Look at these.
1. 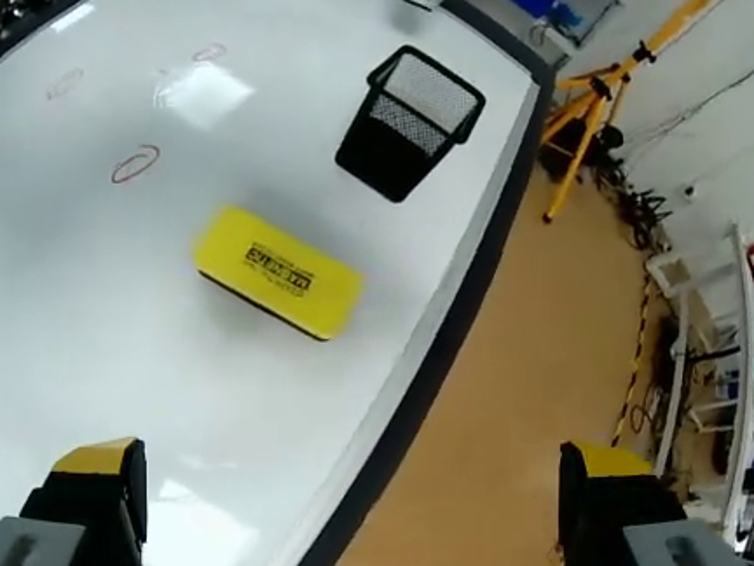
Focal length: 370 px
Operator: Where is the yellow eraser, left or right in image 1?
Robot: left
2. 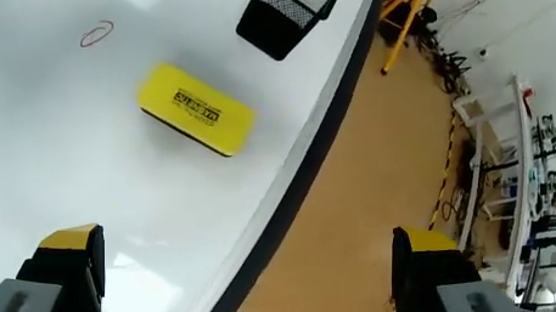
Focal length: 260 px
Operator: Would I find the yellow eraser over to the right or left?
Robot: left
